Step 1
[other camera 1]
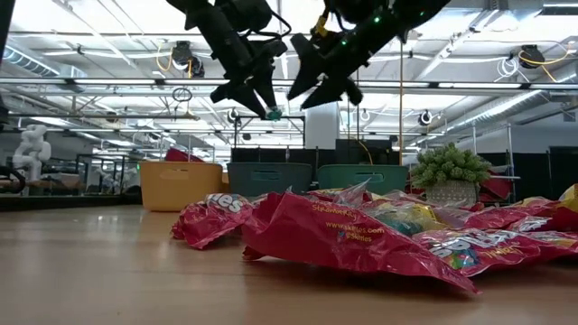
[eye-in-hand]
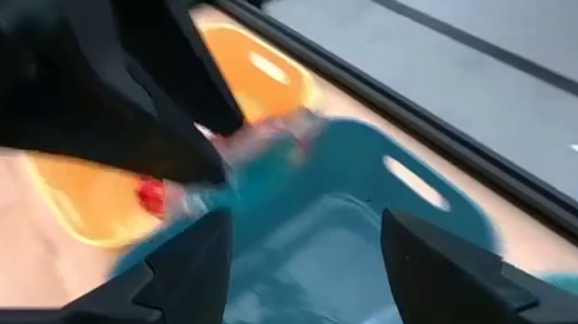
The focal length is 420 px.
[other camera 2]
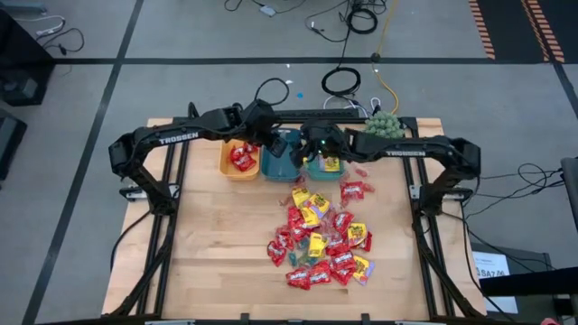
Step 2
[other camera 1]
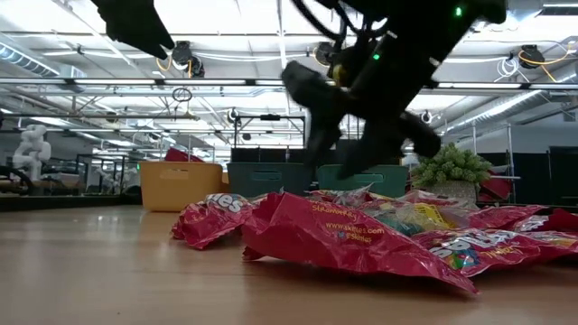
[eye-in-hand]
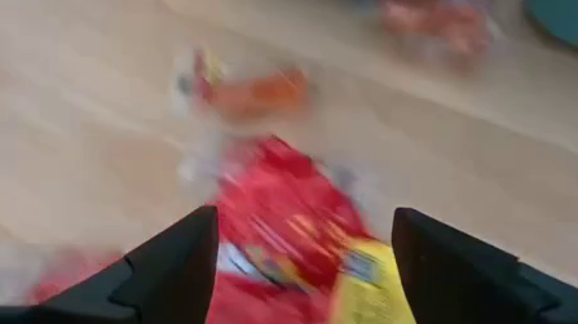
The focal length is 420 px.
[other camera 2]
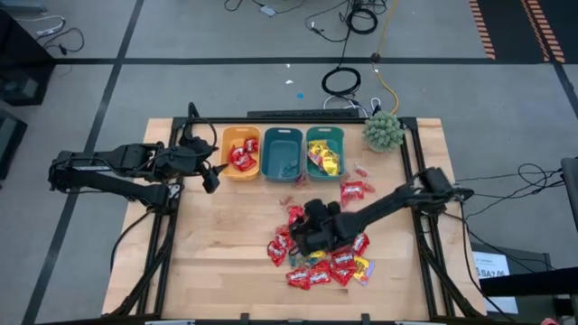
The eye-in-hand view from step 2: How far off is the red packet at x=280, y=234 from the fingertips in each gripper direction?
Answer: 0.006m to the left, 0.025m down and 0.032m forward
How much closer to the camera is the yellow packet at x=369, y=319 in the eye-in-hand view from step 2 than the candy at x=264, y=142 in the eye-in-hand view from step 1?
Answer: 0.159m
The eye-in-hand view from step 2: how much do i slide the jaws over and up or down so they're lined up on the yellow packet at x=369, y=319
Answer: 0.019m to the right and 0.035m down
